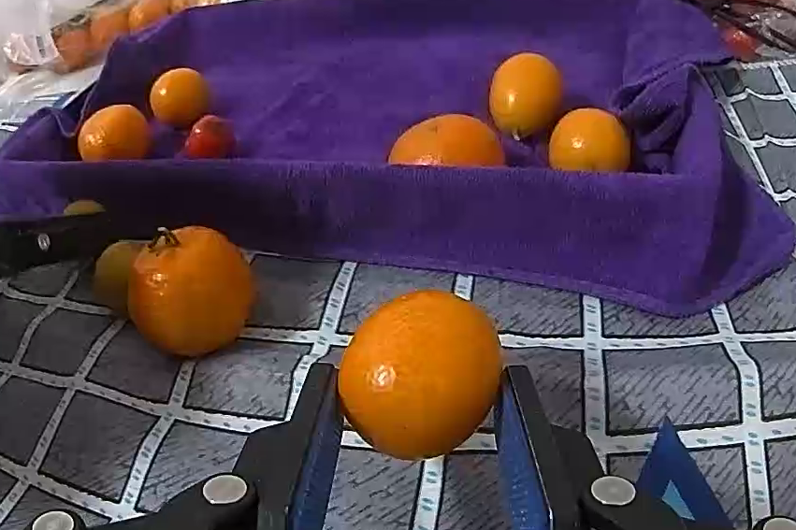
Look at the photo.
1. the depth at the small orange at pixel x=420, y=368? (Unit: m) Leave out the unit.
0.107
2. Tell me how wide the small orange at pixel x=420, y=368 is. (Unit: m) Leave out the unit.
0.031
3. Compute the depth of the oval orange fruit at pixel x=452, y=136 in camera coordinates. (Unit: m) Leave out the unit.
0.200
